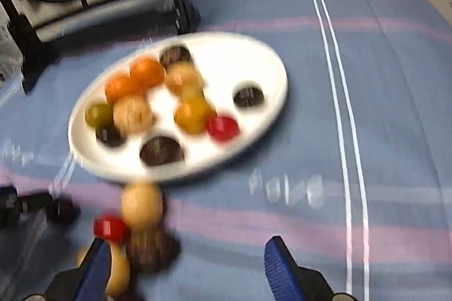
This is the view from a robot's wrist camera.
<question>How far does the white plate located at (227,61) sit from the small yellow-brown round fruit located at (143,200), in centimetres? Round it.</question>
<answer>23 cm</answer>
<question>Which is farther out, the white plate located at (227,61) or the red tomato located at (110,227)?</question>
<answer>The white plate</answer>
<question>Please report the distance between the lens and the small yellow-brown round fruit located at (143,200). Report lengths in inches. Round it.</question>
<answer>10 in</answer>
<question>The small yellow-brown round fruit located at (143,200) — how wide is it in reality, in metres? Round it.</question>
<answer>0.03 m</answer>
